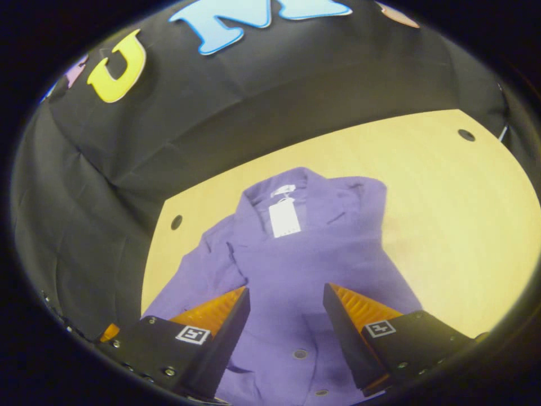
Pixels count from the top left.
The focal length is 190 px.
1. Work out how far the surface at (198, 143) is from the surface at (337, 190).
Estimated: 17.0 in.
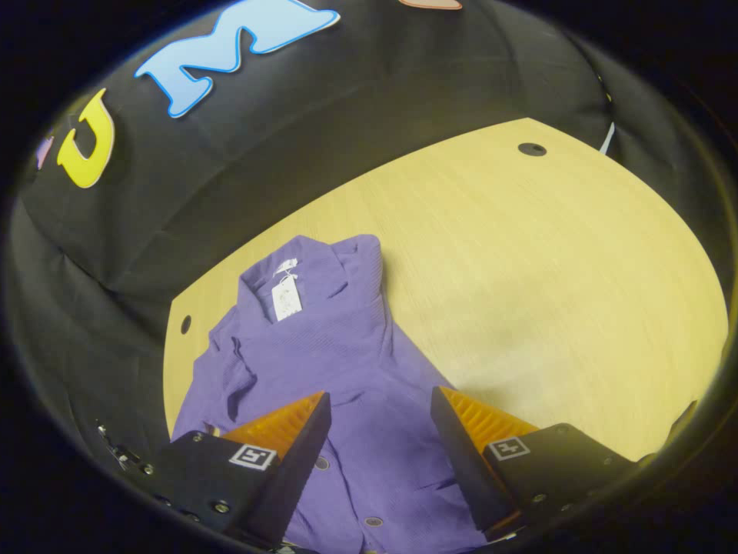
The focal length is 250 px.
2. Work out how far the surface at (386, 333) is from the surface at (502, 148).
Estimated: 17.7 in.
